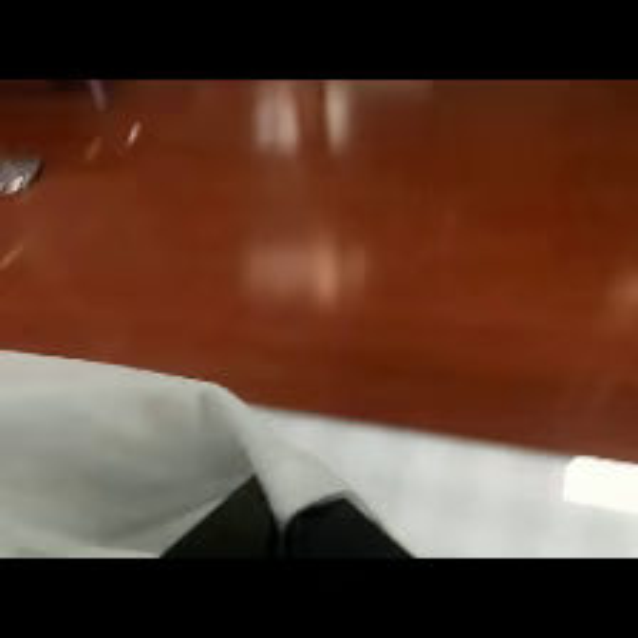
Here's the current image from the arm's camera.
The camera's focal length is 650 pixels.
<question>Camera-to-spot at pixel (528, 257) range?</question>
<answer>~56.6cm</answer>
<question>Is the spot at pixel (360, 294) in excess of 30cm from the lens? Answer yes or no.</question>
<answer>Yes</answer>
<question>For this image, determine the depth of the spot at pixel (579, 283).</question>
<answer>~53.9cm</answer>
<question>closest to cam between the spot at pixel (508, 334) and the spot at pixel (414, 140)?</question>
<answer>The spot at pixel (508, 334)</answer>
